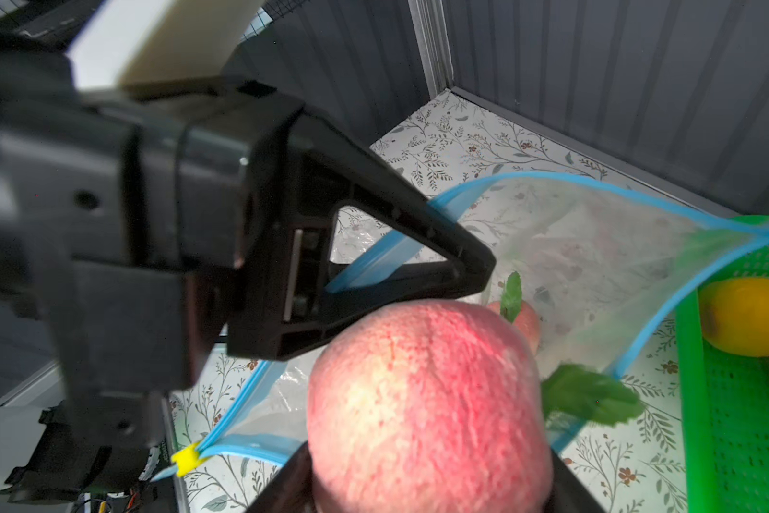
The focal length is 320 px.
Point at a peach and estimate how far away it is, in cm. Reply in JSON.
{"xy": [430, 425], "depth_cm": 6.7}
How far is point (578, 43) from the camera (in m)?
0.448
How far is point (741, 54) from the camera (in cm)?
32.3
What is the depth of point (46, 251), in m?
0.054
